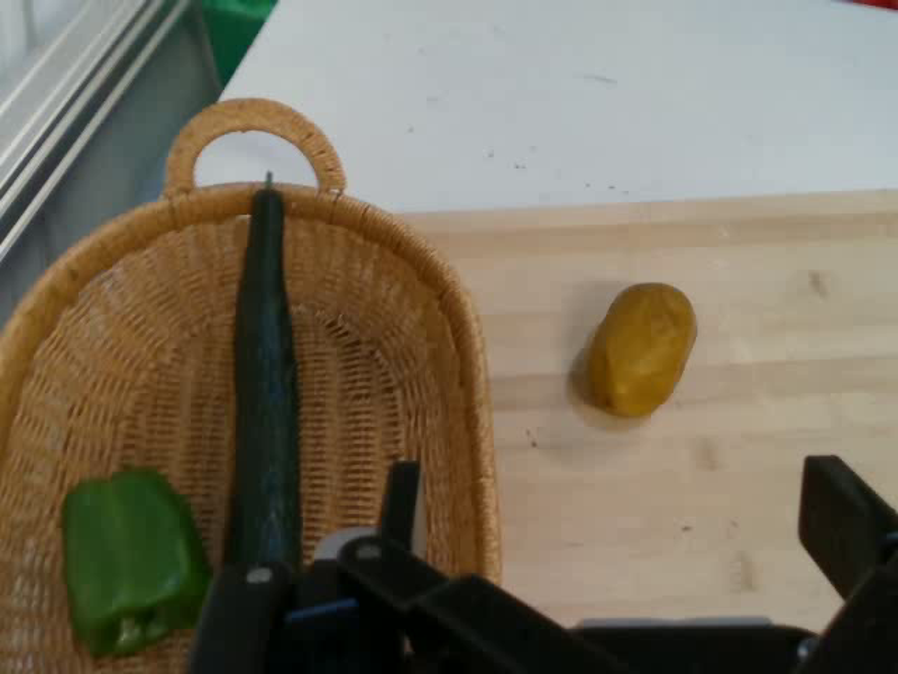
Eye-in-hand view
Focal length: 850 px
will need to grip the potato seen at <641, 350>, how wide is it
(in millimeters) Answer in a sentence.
The estimated width of the potato seen at <641, 350> is 57 millimeters.
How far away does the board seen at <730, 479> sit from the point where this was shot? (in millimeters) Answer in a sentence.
Measured from the camera, the board seen at <730, 479> is 516 millimeters away.
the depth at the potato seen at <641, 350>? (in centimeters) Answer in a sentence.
Relative to the camera, the potato seen at <641, 350> sits at a depth of 50 centimeters.
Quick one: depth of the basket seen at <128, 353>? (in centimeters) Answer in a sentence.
The basket seen at <128, 353> is at a depth of 52 centimeters.
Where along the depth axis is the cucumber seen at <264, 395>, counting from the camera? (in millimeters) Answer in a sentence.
Along the camera's viewing axis, the cucumber seen at <264, 395> is 455 millimeters out.
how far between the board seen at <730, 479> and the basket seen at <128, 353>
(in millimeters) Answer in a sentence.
The direct distance between the board seen at <730, 479> and the basket seen at <128, 353> works out to 374 millimeters.
